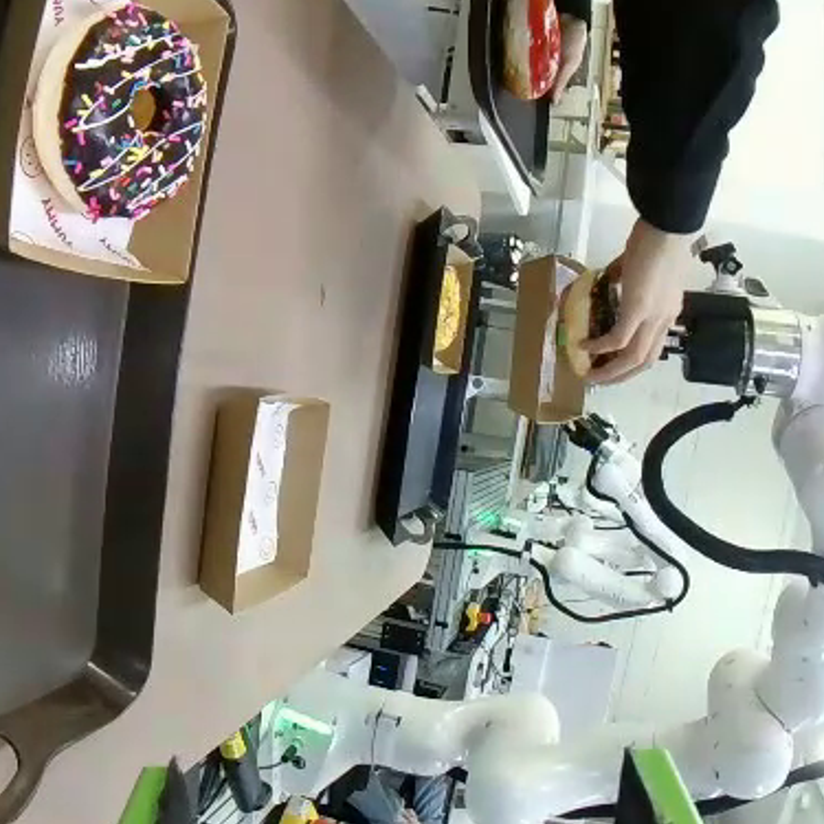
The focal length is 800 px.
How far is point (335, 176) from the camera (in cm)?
59.6
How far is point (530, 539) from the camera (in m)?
2.91
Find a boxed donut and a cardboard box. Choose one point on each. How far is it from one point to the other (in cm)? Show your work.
Boxed donut: pixel (106, 84), depth ≈ 26.3 cm
Cardboard box: pixel (546, 387), depth ≈ 64.7 cm
Offset across the image ≈ 24.4 cm
Depth offset = 64.7 - 26.3 = 38.4 cm
Straight-line distance = √(offset across the image² + depth offset²) = √(24.4² + 38.4²) = 45.5 cm
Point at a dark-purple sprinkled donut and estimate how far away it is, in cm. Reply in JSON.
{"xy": [126, 168], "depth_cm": 28.9}
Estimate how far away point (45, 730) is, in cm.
35.2
